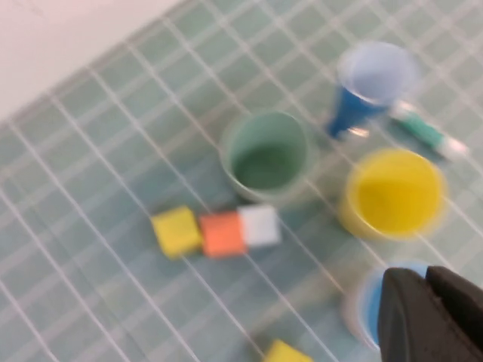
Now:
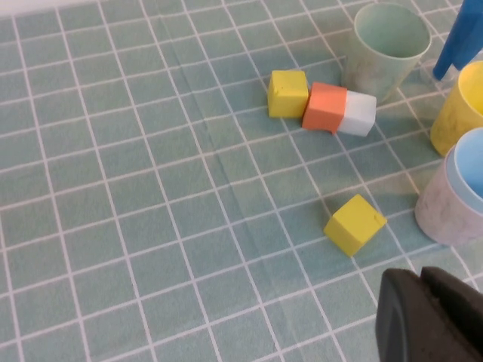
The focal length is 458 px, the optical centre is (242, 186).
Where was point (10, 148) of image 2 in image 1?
out of view
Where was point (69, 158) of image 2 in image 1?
out of view
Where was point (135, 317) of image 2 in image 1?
out of view
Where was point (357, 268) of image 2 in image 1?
out of view
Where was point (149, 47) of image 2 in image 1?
[10, 221]
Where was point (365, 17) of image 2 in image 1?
[235, 136]
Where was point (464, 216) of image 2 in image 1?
hidden
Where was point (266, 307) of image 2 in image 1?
out of view
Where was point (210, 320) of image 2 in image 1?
out of view
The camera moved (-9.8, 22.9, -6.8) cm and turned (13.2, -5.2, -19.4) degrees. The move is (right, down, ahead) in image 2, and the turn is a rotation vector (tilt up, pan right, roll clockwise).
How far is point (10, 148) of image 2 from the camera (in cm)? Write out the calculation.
In image 1: out of view, so can't triangulate
Depth by eye ≈ 45.0 cm
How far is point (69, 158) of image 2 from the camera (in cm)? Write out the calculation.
In image 1: out of view, so can't triangulate
Depth by eye ≈ 45.1 cm
